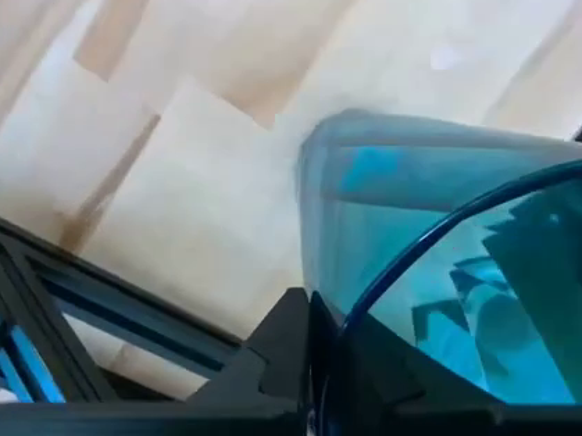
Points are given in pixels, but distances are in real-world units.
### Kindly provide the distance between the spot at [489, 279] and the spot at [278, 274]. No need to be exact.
approximately 13 cm

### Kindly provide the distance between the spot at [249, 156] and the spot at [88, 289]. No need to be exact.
approximately 10 cm

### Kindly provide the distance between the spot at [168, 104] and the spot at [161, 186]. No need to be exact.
approximately 4 cm

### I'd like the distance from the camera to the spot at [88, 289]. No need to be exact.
approximately 22 cm

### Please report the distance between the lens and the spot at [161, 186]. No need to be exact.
approximately 22 cm

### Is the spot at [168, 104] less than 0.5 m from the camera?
yes

